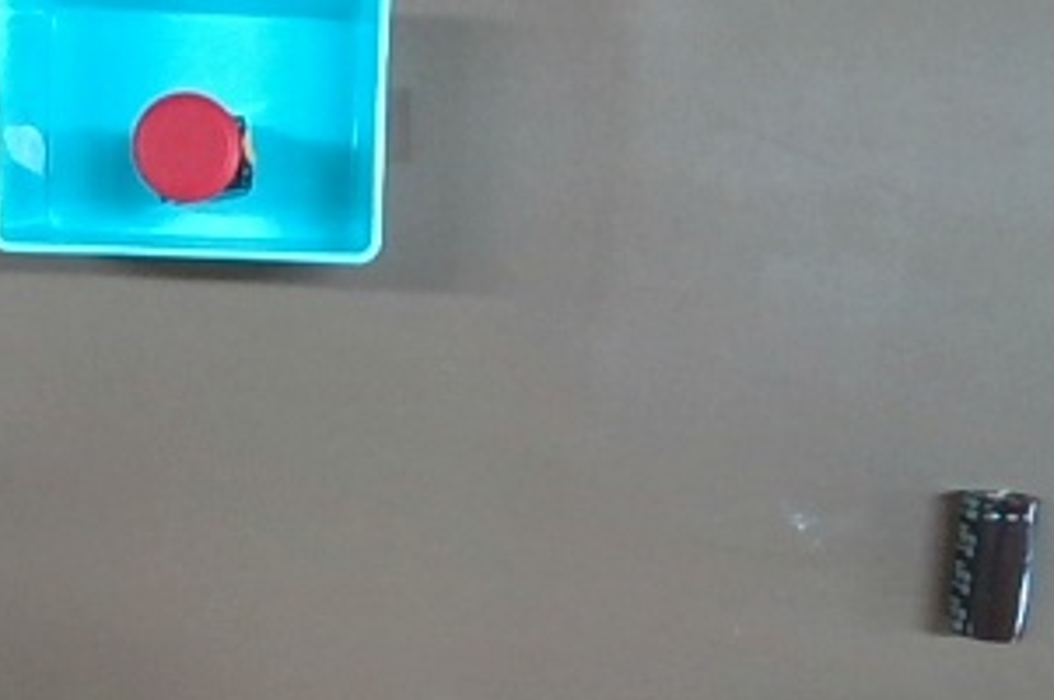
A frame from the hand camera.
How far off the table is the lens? It's 57.1 cm up.
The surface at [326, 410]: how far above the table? Its height is 0.0 cm.
